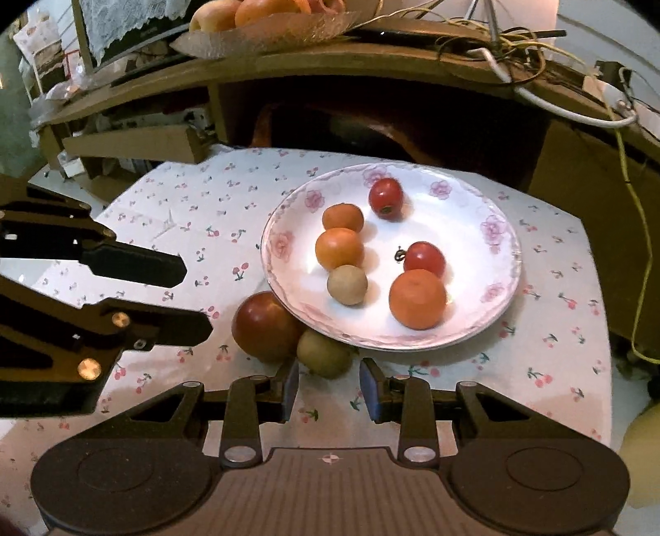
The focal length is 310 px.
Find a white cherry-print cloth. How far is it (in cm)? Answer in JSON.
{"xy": [206, 198], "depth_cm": 31.1}
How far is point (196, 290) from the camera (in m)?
0.229
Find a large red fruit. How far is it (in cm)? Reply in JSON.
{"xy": [264, 325], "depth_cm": 16.7}
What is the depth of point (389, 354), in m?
0.182
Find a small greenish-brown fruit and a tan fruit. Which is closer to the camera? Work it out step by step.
Small greenish-brown fruit: at (324, 352), depth ~ 16.6 cm
Tan fruit: at (346, 284), depth ~ 18.7 cm
Compare the depths: 16.6 < 18.7
Closer: small greenish-brown fruit
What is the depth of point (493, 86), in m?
0.189
